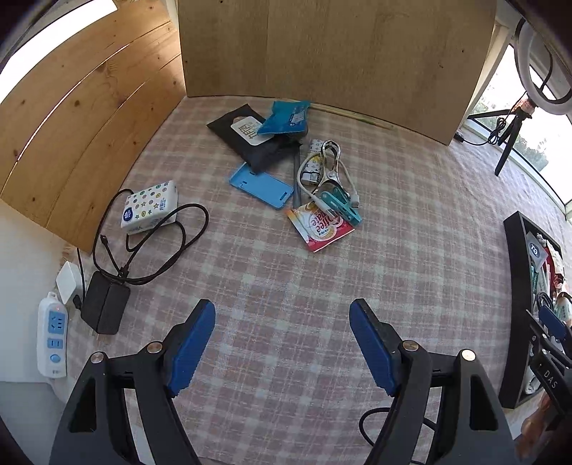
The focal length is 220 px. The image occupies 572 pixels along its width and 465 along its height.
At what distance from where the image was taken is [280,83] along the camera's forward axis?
0.315 metres

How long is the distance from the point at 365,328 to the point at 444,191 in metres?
0.321

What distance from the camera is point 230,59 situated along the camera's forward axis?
0.911 ft

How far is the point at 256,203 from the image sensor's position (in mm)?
260

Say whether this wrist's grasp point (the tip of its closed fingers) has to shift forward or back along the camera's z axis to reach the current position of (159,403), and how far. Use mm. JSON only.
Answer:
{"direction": "back", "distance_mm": 86}

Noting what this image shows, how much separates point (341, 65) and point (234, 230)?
1.041 ft

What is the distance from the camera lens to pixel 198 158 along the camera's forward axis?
0.290 m

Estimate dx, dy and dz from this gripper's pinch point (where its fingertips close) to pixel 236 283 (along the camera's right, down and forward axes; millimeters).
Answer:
(-48, 9, 93)

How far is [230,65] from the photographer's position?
0.289 metres

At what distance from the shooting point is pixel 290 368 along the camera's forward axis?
0.195m

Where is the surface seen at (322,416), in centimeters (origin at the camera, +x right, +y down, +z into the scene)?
(4.2, 18.2, 17.4)

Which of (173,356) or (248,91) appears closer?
(173,356)

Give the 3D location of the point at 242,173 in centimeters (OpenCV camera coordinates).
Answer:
(-5.2, -8.8, 27.3)

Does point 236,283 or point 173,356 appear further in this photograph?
point 236,283

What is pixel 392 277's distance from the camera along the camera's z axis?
0.749ft

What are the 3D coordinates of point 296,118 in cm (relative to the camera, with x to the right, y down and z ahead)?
(2.0, -17.7, 28.2)

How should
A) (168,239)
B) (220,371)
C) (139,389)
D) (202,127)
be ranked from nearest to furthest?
(139,389) < (220,371) < (168,239) < (202,127)

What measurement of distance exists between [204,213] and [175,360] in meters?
0.215

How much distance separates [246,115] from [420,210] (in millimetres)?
299

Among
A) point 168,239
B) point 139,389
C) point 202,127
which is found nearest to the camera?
point 139,389

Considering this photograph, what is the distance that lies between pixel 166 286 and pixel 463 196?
468mm

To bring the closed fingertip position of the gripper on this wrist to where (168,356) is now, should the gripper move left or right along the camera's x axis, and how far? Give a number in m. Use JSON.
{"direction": "left", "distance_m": 0.041}

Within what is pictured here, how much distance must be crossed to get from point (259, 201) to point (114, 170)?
0.824 feet

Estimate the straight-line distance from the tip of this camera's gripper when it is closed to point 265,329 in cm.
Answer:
9.4

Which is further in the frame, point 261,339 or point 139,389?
point 261,339

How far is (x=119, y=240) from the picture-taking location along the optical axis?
0.248 metres

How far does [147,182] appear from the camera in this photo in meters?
0.279
